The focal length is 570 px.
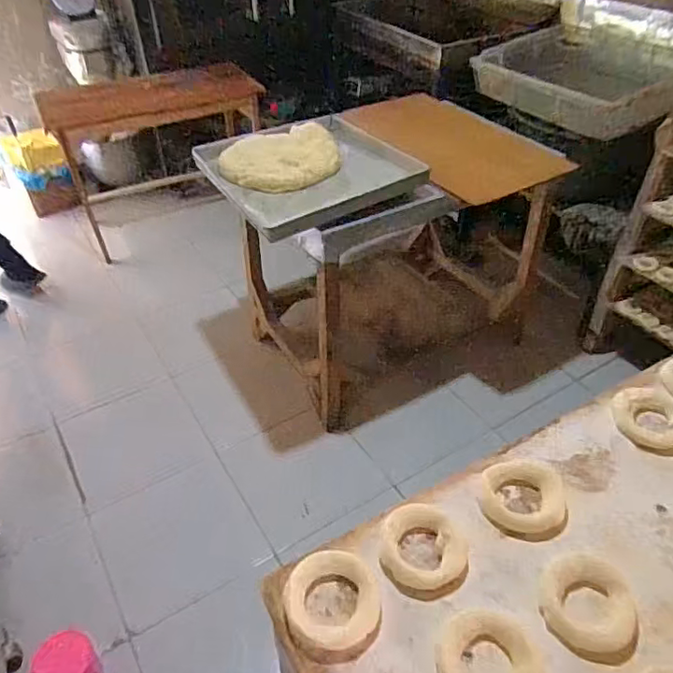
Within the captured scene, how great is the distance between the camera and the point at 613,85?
2204 mm

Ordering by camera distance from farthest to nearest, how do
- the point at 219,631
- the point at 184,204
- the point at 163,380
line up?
the point at 184,204 → the point at 163,380 → the point at 219,631

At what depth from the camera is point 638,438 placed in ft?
2.056

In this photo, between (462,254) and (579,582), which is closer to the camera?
(579,582)

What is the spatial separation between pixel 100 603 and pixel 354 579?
1.220 m

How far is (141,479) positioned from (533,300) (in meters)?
1.474

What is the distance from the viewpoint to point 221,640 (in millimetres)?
1401

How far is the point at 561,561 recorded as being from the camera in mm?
528

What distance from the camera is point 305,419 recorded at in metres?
2.001

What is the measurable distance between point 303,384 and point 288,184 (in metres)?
0.743

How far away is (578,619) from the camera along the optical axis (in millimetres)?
491

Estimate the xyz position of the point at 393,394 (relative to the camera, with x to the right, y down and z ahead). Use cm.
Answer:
(20.0, 20.7, 203.4)

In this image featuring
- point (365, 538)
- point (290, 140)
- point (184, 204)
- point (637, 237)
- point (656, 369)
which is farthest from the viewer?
point (184, 204)

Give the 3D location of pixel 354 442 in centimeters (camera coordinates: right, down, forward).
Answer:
(6.2, 35.8, 193.8)

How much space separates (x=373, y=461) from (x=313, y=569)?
1400mm

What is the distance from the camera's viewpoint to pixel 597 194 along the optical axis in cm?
191.3

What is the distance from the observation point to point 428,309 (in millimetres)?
2099

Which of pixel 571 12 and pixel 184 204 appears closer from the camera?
pixel 571 12

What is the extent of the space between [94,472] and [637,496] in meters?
1.587

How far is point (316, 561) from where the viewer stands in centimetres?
52.2

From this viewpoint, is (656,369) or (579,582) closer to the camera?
(579,582)

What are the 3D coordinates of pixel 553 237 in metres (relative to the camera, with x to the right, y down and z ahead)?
(0.767, -0.348, 2.028)

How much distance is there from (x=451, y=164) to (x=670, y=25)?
34.03 inches
